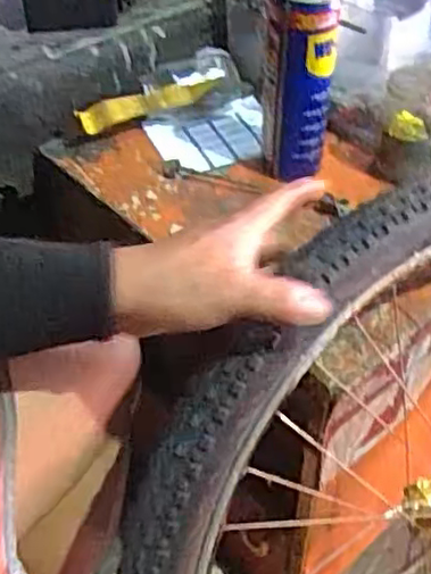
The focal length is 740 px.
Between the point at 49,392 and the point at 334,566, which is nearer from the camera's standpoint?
the point at 49,392

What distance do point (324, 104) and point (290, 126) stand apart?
0.042 meters

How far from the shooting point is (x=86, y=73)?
0.829 meters

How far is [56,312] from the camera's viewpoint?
0.480 meters

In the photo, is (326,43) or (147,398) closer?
(326,43)

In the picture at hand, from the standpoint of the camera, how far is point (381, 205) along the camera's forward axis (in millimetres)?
531

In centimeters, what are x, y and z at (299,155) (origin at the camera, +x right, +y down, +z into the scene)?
(8.6, -13.4, 74.0)

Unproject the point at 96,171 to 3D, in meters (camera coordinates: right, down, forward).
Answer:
(-0.125, -0.123, 0.787)

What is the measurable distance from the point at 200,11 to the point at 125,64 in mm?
124

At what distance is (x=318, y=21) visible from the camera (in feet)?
2.081

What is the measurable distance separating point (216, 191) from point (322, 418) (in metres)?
0.264

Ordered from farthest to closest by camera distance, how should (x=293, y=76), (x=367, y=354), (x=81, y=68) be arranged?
(x=81, y=68) → (x=293, y=76) → (x=367, y=354)

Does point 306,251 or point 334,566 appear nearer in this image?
point 306,251

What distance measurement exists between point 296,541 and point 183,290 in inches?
18.57

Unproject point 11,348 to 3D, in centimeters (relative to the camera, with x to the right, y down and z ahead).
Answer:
(-13.0, 3.9, 48.9)

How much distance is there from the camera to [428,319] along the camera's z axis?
2.085 feet

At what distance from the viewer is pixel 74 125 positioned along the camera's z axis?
814 millimetres

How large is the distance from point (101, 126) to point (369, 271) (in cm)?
40.7

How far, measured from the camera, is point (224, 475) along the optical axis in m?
0.504

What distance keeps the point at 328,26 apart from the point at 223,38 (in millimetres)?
263

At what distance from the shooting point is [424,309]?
2.098ft

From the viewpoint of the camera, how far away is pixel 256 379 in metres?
0.497

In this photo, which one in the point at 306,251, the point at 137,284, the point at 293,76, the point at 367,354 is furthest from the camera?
the point at 293,76
